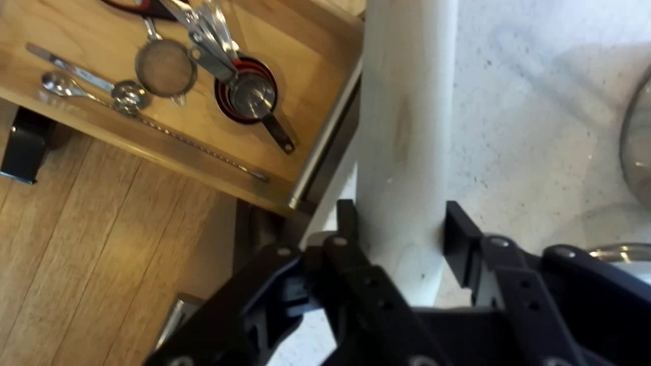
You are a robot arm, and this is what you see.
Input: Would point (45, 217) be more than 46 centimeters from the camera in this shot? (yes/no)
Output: Yes
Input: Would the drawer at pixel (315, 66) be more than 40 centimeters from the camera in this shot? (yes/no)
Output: Yes
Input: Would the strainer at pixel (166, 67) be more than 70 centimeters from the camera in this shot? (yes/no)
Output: No
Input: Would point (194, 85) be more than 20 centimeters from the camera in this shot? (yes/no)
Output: Yes
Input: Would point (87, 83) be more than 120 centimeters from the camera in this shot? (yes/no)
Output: No
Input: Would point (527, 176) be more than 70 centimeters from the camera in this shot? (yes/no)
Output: No
